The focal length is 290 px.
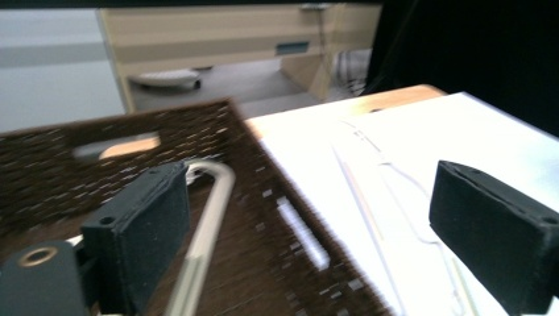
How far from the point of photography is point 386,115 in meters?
0.587

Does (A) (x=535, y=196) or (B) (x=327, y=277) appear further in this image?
(A) (x=535, y=196)

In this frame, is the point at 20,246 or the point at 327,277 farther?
the point at 20,246

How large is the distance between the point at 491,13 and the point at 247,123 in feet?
4.088

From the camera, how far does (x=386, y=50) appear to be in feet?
4.935

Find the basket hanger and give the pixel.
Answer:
[207,223]

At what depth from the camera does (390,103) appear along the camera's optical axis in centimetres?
66.7

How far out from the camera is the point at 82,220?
12.73 inches

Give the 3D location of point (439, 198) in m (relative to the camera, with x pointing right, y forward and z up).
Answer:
(0.052, 0.091, -0.013)

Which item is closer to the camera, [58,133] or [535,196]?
[58,133]

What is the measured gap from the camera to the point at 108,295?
0.205ft

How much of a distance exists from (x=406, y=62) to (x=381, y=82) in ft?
0.516

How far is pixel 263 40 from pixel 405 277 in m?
1.427

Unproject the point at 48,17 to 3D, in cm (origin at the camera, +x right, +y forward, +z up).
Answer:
(-83.1, 102.1, 50.4)

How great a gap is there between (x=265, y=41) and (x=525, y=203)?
1.578m

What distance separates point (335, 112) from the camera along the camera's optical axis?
2.011ft

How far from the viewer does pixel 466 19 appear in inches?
45.87

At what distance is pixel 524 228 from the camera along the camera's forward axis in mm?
63
